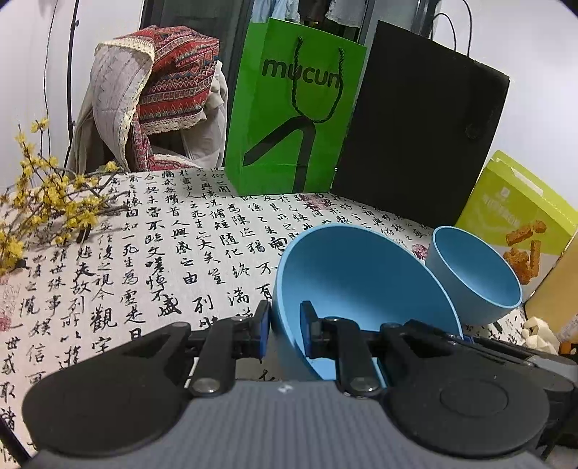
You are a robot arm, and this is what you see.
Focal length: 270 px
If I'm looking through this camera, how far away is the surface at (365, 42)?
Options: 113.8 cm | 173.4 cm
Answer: 173.4 cm
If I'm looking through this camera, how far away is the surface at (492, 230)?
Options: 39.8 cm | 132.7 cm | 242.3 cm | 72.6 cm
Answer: 39.8 cm
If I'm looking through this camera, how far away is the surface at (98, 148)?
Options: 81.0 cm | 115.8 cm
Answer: 81.0 cm
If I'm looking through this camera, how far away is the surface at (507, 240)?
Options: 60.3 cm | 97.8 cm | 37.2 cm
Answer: 37.2 cm
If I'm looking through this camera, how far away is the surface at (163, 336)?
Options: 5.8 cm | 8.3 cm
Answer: 8.3 cm
